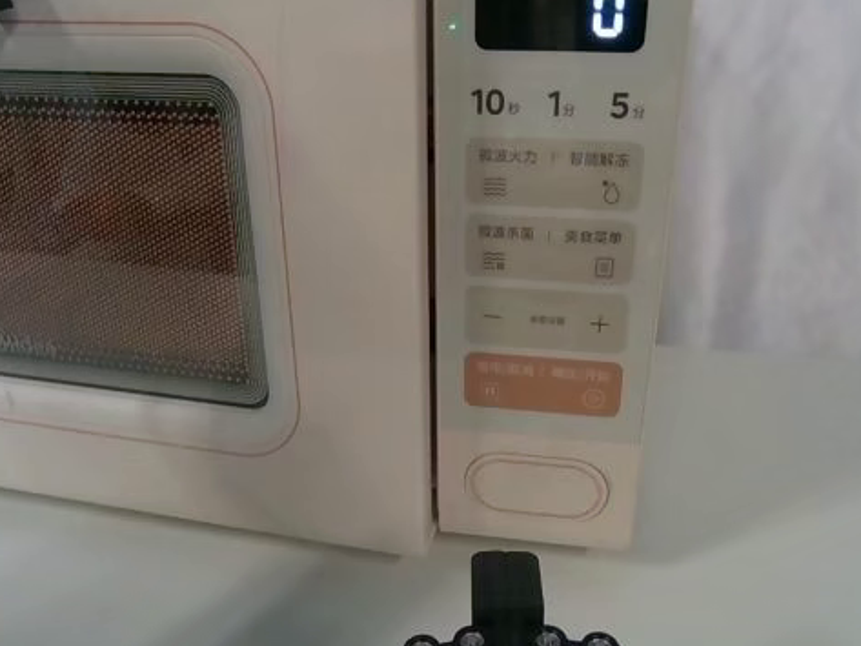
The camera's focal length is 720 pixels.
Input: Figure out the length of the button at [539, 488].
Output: 5.8 centimetres
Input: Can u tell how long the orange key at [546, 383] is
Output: 5.9 centimetres
